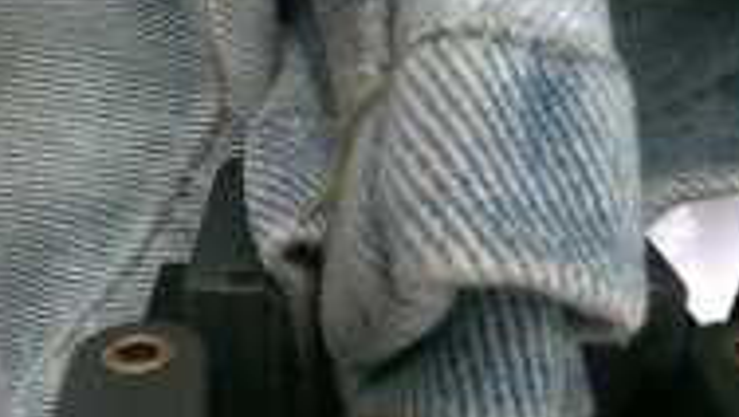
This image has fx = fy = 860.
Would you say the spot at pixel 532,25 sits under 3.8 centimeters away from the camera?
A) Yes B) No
B
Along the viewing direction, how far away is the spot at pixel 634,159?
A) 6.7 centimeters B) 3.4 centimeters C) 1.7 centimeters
A
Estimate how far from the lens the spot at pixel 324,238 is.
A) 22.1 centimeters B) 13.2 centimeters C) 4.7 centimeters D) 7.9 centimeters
D
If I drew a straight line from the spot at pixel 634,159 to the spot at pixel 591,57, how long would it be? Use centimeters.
0.9 centimeters.
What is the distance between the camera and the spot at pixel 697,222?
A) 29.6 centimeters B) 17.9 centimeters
A
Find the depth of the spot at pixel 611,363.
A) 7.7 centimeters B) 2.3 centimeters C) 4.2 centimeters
A
